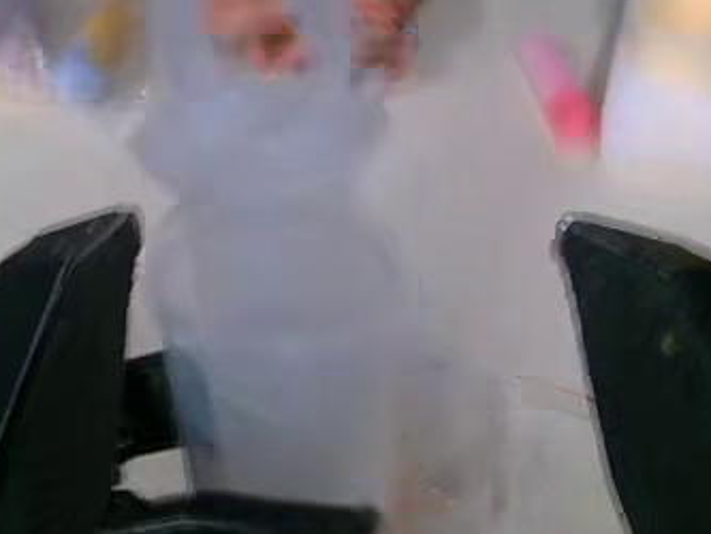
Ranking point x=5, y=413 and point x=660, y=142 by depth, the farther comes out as point x=660, y=142.
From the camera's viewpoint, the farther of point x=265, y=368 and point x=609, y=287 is point x=265, y=368.
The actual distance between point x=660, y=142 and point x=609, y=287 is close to 39.3 cm.
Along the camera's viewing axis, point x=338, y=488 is 12.8 cm out.
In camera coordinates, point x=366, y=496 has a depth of 13.1 cm.
